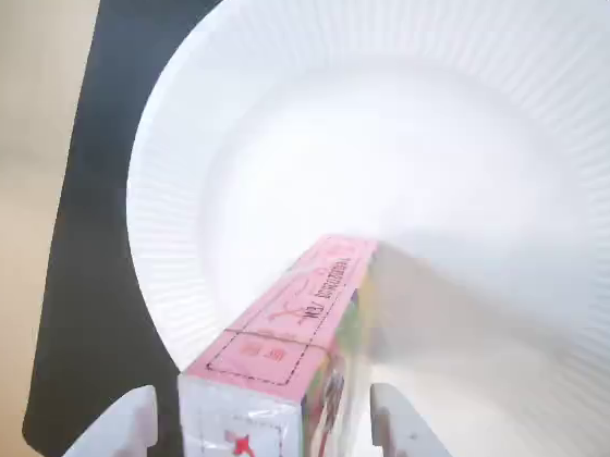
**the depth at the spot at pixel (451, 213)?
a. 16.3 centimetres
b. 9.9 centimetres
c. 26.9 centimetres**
a

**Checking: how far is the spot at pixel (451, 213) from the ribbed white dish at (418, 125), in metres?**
0.026 metres.

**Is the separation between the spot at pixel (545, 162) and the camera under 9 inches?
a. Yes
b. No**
a

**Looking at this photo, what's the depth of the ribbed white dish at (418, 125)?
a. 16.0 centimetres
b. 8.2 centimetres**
a

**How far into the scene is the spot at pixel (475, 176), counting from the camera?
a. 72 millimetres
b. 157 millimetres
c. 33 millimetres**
b

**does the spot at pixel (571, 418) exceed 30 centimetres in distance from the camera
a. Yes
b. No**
b

